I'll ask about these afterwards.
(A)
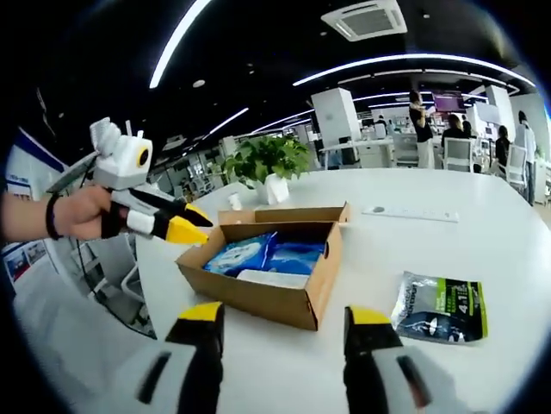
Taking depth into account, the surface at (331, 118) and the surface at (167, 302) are 5.83 m apart.
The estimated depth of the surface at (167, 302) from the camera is 0.33 m.
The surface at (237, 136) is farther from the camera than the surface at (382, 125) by 1.49 m.
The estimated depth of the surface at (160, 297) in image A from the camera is 0.35 m.
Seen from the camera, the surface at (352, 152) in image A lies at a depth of 4.30 m.
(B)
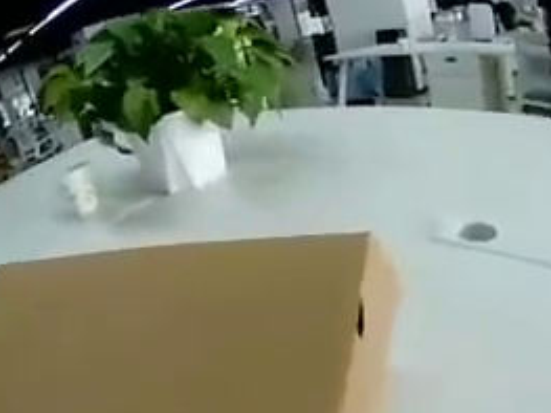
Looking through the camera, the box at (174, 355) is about 0.17 m away.
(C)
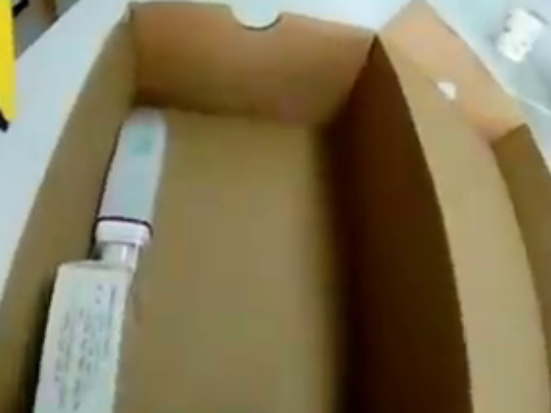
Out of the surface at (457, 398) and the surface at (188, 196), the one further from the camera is the surface at (188, 196).
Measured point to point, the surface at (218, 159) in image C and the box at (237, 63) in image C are 0.07 m apart.
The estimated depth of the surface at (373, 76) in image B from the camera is 4.43 m.
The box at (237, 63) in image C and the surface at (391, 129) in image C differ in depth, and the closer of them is the surface at (391, 129) in image C.
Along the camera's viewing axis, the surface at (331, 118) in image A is 4.77 m out.
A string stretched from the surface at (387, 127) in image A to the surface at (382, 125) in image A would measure 0.71 m.
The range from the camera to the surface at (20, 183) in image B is 1.31 m.
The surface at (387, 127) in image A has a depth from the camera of 4.67 m.
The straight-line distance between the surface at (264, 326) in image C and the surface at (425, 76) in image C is 0.20 m.
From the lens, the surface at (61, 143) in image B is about 4.92 m away.
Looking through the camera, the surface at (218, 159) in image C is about 0.26 m away.
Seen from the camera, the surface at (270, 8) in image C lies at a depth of 0.41 m.
